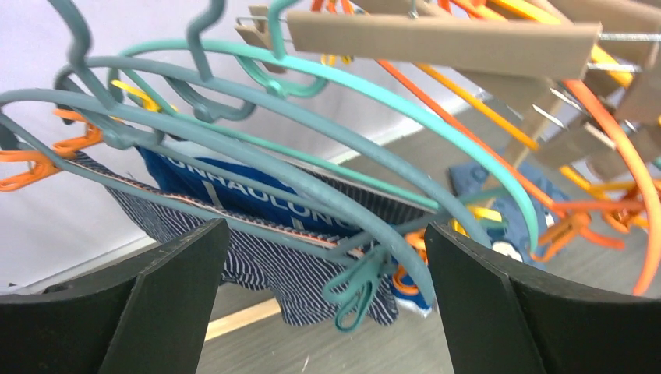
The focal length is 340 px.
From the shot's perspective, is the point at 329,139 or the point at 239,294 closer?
the point at 239,294

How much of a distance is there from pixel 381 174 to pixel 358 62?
238 millimetres

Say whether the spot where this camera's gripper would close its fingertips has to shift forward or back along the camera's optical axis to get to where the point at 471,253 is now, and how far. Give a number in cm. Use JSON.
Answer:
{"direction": "back", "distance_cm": 4.7}

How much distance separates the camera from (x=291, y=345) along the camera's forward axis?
555 millimetres

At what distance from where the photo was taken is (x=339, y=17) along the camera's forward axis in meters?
0.221

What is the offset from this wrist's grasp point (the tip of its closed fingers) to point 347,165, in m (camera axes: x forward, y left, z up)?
(0.598, -0.040, 0.070)

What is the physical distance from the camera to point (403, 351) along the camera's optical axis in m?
0.544

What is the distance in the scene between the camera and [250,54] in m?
0.194

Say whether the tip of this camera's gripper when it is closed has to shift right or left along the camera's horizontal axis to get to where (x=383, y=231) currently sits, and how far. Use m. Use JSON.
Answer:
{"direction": "right", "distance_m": 0.030}

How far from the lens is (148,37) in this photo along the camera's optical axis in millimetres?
416

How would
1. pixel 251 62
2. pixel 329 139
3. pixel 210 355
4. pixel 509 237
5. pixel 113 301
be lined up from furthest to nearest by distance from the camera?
pixel 329 139
pixel 509 237
pixel 210 355
pixel 251 62
pixel 113 301

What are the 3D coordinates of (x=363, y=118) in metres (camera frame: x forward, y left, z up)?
(0.727, -0.072, 0.152)

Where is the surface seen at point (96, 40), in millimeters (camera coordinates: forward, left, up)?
(395, 277, 176)

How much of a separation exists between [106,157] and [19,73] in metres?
0.153

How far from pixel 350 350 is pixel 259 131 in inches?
16.10

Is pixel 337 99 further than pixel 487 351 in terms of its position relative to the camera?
Yes

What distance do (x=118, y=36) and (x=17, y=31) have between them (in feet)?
0.300

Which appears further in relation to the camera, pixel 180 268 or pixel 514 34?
pixel 514 34

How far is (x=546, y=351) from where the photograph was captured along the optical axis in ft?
0.221

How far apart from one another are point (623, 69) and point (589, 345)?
199 millimetres

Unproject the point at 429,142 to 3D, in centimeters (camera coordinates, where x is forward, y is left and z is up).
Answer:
(77.2, -22.9, 10.6)

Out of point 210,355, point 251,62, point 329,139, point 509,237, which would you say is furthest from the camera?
point 329,139

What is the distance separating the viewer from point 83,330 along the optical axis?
6.2cm

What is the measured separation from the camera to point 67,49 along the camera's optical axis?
39.1 centimetres

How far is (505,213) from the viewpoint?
0.628 meters

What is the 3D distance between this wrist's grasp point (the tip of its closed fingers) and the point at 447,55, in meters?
0.134

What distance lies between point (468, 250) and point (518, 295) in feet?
0.097
